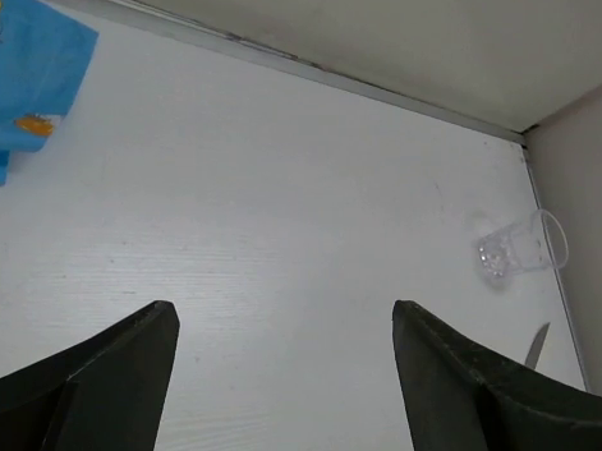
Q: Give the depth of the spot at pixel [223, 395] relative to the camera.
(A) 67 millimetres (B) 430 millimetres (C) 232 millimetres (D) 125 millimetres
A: B
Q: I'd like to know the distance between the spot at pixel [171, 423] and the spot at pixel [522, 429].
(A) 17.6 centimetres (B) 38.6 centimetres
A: B
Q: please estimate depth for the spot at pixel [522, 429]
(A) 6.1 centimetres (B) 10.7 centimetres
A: A
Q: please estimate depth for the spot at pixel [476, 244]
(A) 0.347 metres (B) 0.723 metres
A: B
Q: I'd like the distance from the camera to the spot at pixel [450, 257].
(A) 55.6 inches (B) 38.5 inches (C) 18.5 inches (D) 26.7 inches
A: D
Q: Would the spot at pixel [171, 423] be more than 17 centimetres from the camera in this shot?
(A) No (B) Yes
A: B
